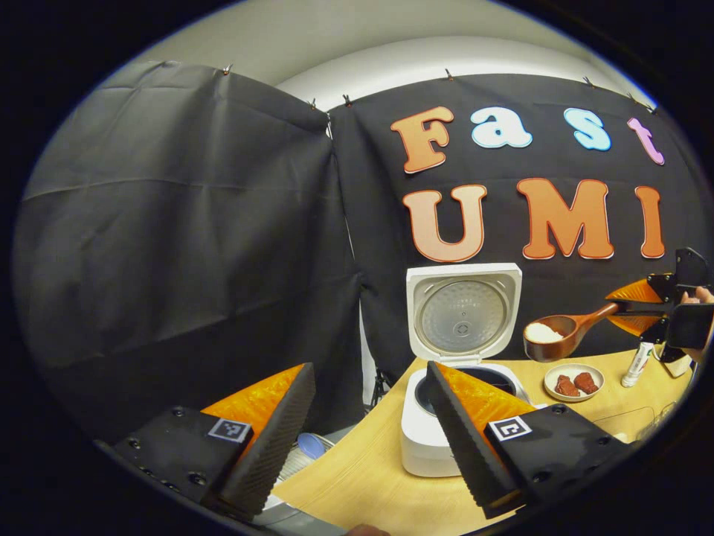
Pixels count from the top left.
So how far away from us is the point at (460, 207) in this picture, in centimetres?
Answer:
77.8 centimetres
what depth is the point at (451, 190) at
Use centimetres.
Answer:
78.9 centimetres
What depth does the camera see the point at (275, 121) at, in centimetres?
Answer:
74.3 centimetres
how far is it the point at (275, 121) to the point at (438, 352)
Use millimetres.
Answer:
1051 millimetres
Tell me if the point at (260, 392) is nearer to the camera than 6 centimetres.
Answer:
no
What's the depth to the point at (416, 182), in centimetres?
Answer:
87.3 centimetres
